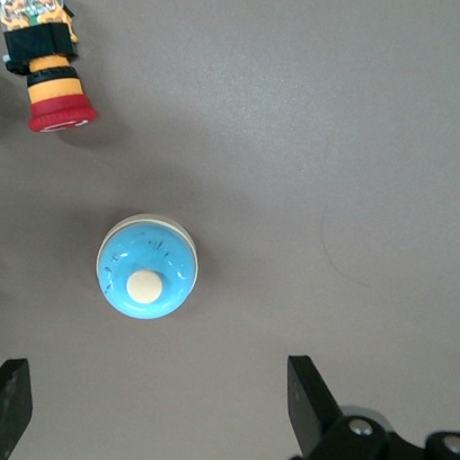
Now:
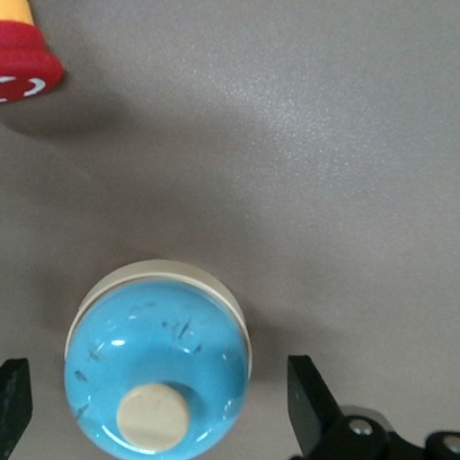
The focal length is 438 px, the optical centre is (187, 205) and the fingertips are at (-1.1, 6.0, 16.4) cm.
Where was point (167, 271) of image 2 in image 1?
[151, 218]
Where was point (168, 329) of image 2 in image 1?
[151, 244]
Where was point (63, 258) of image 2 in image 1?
[96, 213]
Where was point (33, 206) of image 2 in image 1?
[77, 185]
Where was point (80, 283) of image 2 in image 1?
[105, 225]
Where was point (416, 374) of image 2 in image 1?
[293, 278]
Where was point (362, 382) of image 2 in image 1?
[262, 283]
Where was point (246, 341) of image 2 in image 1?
[193, 253]
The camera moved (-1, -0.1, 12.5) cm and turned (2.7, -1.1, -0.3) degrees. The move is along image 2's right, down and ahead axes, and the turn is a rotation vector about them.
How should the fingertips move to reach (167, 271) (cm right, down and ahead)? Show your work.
Same point in image 1: (151, 218)
Lens distortion: small
Corrected for the turn = (151, 218) rotated by (-2.7, 1.1, 0.3) degrees = (159, 239)
Shift in y = 239 - 271 = -32 px
Pixels from centre = 239 - 205 = 34 px
Depth = (focal length × move down - pixels from centre × move ahead) / shift = (438 × (-0.1) - 34 × 12.5) / (-32) = (-43.8 - 425) / (-32) = -468.8 / (-32) = 14.7 cm
Right of the camera = (x - centre x) × depth / focal length = (167 - 187) × 14.7 / 438 = -0.7 cm
Down from the camera = (y - centre y) × depth / focal length = (271 - 205) × 14.7 / 438 = 2.2 cm
From the fingertips = (right, down, depth) - fingertips = (-0.7, 2.2, 14.7) - (-1.1, 6.0, 16.4) = (0.4, -3.8, -1.7) cm
Between the fingers? no
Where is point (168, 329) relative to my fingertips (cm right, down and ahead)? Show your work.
Same point in image 1: (151, 244)
Lens distortion: small
Corrected for the turn = (151, 244) rotated by (-2.7, 1.1, 0.3) degrees = (159, 265)
Shift in y = 265 - 329 = -64 px
Pixels from centre = 265 - 205 = 60 px
Depth = (focal length × move down - pixels from centre × move ahead) / shift = (438 × (-0.1) - 60 × 12.5) / (-64) = (-43.8 - 750) / (-64) = -793.8 / (-64) = 12.4 cm
Right of the camera = (x - centre x) × depth / focal length = (168 - 187) × 12.4 / 438 = -0.5 cm
Down from the camera = (y - centre y) × depth / focal length = (329 - 205) × 12.4 / 438 = 3.5 cm
From the fingertips = (right, down, depth) - fingertips = (-0.5, 3.5, 12.4) - (-1.1, 6.0, 16.4) = (0.6, -2.5, -4.0) cm
Between the fingers? no
